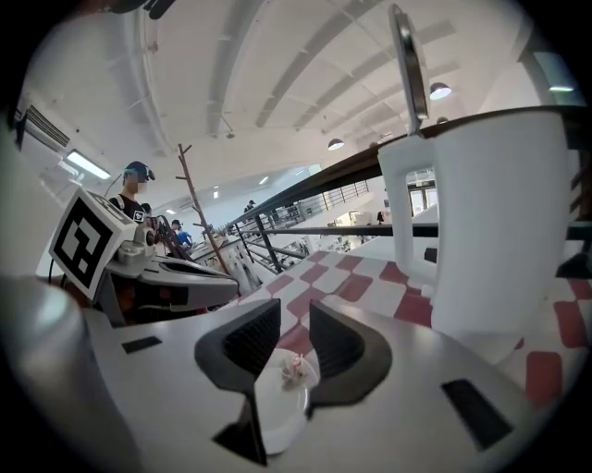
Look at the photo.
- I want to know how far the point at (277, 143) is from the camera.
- Approximately 168.0 in.
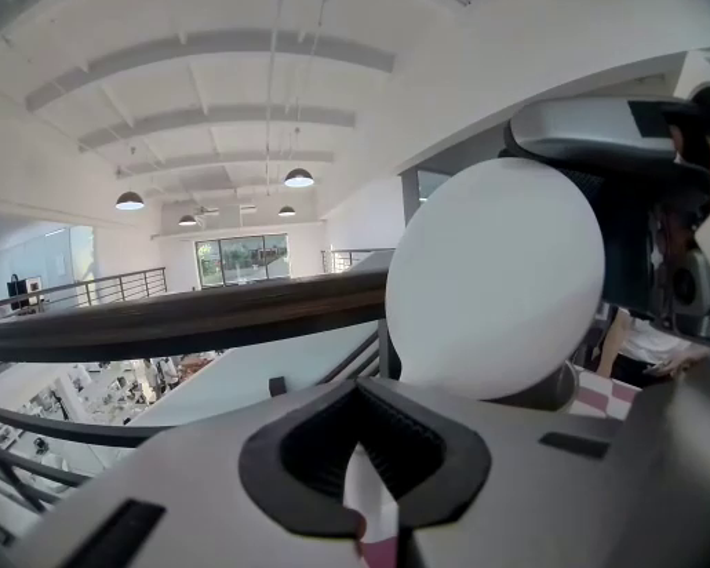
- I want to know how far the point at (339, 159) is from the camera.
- Approximately 171.9 in.
